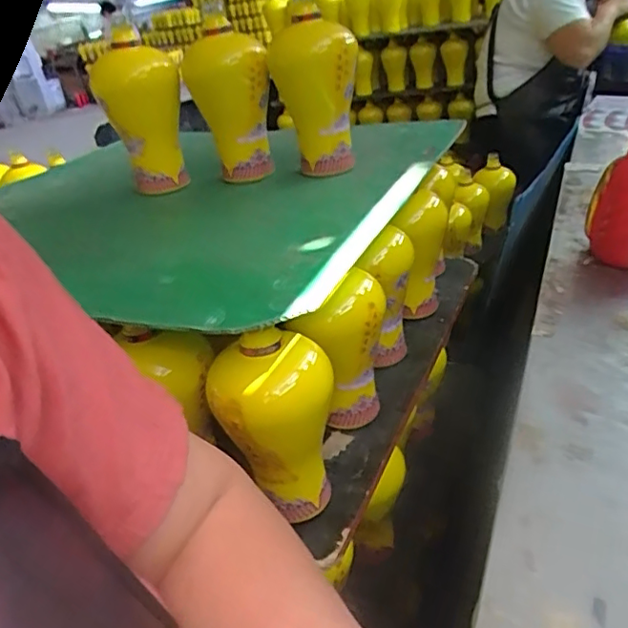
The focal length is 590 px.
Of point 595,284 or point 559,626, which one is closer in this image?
point 559,626

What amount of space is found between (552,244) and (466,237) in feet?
1.566

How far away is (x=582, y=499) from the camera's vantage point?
0.442m

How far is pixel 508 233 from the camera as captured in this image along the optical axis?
4.432 ft

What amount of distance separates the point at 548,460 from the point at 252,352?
25.9 cm

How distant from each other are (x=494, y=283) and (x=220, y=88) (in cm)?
101.7

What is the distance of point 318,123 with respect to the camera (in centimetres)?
66.3

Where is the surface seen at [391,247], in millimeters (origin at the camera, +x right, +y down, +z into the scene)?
(88, -75, 663)

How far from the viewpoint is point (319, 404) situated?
0.487 meters

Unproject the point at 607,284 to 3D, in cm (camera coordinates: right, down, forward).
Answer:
(36.1, -3.6, 72.1)

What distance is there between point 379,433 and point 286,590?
14.36 inches

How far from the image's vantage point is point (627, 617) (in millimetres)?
361

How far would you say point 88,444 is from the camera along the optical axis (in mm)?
252

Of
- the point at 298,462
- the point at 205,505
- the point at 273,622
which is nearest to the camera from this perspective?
the point at 273,622

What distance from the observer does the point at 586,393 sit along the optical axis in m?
0.546

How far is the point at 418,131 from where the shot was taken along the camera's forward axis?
0.808 meters

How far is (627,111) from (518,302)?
0.510 metres

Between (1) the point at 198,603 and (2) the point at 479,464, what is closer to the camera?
(1) the point at 198,603

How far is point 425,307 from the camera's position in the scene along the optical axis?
79.6 centimetres

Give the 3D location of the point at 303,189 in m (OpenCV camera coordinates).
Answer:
(-0.013, -0.149, 0.703)

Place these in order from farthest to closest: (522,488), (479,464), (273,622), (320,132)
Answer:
(479,464) > (320,132) > (522,488) > (273,622)

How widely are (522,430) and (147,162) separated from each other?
51.9 cm
